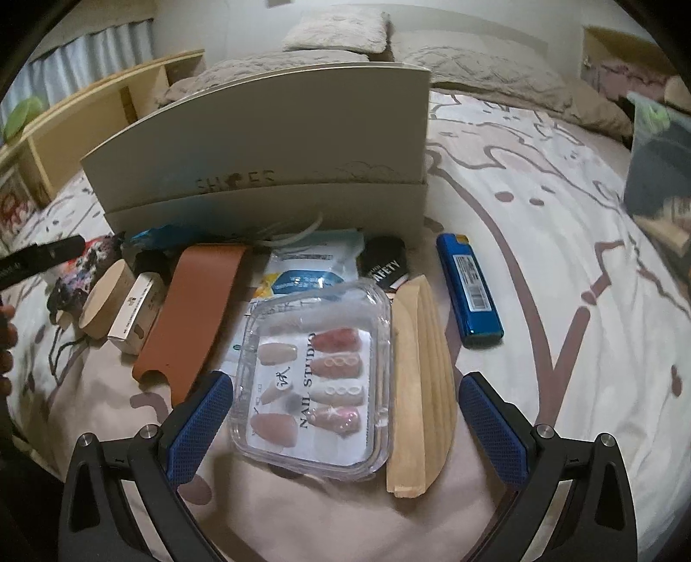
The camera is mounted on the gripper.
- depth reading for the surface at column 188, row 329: 0.123 m.
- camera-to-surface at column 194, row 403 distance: 0.077 m.
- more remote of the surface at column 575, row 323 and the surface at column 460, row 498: The surface at column 575, row 323.
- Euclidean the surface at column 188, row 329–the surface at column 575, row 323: 0.225 m.
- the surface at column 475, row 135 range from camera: 0.343 m.
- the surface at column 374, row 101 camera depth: 0.107 m.
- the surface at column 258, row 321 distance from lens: 0.129 m.
